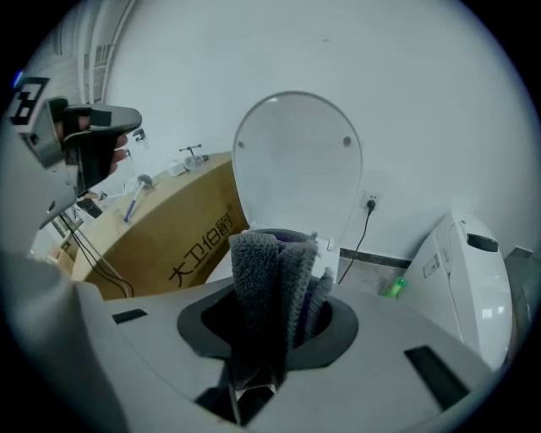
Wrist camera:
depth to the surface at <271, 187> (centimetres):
37.8
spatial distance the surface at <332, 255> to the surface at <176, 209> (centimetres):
49.7
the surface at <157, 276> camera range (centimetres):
28.9
